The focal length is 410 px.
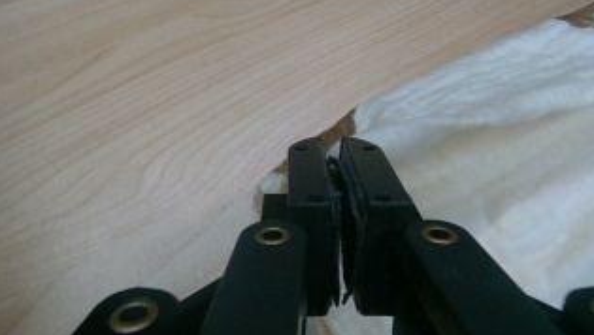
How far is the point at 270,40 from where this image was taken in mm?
211

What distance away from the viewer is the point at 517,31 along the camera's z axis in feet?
0.728

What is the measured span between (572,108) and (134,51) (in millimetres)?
212

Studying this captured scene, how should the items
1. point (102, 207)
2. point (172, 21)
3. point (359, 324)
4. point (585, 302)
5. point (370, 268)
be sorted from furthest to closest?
point (172, 21) → point (102, 207) → point (359, 324) → point (370, 268) → point (585, 302)

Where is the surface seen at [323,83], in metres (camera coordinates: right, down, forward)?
(0.013, -0.040, 0.198)

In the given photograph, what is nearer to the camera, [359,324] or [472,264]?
[472,264]

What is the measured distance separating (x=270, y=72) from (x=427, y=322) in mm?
154

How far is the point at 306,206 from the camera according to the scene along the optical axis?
0.270ft

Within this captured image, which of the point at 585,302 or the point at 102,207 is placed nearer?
the point at 585,302

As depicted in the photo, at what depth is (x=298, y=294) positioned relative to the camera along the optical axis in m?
0.061

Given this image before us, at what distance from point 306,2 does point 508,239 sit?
6.15 inches

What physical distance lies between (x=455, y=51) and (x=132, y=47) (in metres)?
0.163

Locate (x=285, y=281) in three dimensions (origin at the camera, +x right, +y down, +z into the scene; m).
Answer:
(-0.002, 0.018, 0.064)

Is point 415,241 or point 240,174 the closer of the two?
point 415,241

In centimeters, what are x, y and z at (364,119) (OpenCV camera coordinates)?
(3.1, -2.2, 18.7)

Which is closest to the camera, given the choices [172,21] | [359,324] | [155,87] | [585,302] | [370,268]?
[585,302]

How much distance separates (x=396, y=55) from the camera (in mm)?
209

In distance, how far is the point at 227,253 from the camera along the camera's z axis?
0.512ft

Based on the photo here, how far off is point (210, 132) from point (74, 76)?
73 mm

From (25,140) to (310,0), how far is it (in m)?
0.155

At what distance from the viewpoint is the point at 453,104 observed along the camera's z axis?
188 millimetres

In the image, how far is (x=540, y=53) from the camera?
0.211 meters

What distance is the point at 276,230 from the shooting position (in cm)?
7.8
